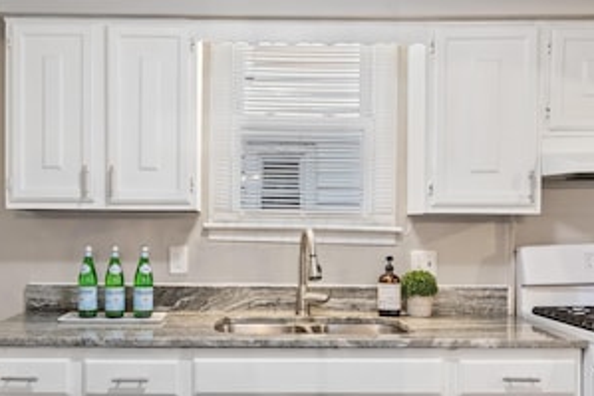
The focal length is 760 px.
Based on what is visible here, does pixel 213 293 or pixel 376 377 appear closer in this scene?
pixel 376 377

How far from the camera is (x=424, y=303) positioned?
3204 mm

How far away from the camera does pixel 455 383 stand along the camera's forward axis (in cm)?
266

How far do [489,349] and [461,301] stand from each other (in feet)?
2.19

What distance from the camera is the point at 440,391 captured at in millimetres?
2653

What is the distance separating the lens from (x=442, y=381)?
2.66m

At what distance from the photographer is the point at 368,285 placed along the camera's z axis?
333cm

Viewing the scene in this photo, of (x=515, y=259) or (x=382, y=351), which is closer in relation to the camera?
(x=382, y=351)

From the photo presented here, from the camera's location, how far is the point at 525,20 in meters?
3.13

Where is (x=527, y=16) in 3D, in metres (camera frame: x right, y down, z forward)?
(0.90, -0.71, 3.11)

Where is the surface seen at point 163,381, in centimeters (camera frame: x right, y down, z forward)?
(-46, 63, 258)

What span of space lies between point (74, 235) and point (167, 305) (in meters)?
0.51

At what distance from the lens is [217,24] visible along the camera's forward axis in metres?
3.07

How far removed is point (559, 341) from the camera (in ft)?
8.78

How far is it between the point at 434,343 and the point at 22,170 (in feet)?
5.58

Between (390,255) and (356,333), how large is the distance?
0.50m

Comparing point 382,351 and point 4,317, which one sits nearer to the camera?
point 382,351

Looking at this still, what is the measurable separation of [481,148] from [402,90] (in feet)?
1.54

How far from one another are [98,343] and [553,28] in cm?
213

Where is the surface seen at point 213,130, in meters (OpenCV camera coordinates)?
(-0.37, -0.29, 3.31)

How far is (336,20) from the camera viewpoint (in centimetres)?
310
